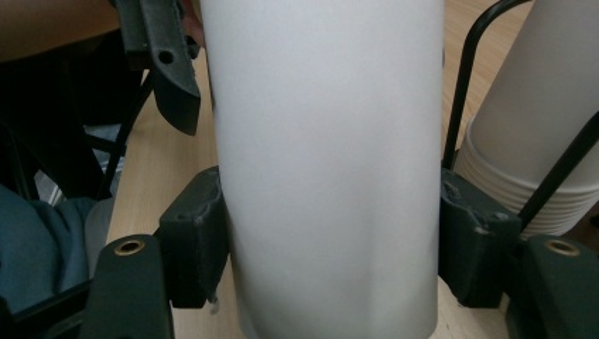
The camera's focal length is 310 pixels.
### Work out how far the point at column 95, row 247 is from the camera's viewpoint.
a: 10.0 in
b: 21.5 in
a

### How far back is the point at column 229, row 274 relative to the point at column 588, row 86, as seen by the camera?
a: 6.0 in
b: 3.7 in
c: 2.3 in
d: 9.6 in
b

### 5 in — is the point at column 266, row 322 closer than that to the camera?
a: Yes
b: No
a

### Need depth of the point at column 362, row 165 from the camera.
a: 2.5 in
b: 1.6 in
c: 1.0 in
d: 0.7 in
a

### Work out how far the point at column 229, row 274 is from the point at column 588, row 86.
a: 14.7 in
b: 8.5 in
b

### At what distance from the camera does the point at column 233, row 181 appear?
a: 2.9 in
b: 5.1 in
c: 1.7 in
a

